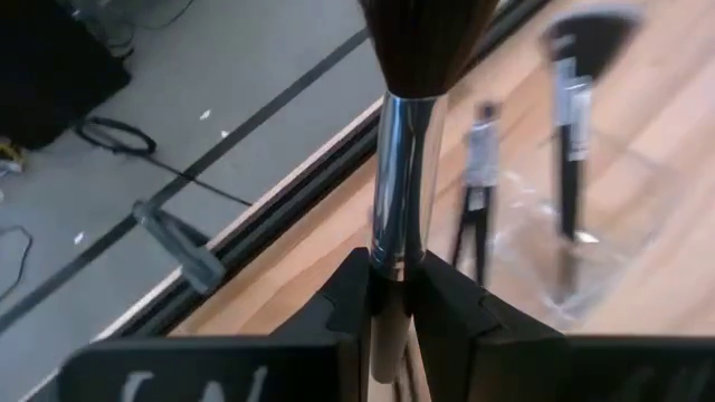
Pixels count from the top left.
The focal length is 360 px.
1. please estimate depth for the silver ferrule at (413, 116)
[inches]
about 2.7 in
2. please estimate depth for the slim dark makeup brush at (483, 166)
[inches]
about 6.4 in
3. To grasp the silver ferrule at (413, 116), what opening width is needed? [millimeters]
about 13 mm
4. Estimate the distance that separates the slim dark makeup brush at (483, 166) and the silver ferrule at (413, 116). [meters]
about 0.105 m
